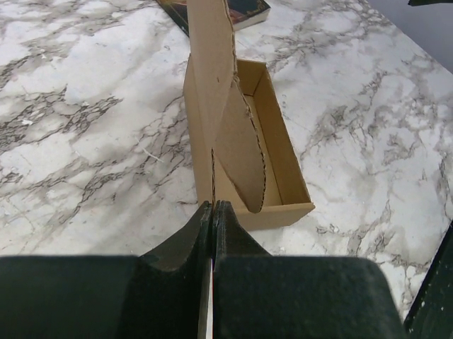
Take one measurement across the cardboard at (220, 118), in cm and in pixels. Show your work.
Actual size ~ 10.1 cm
Edges: (189, 129), (276, 99)
Size in the image = sqrt((276 - 189)**2 + (129 - 99)**2) = 92 px
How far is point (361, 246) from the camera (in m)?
0.309
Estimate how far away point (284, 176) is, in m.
0.284
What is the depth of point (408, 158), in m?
0.393
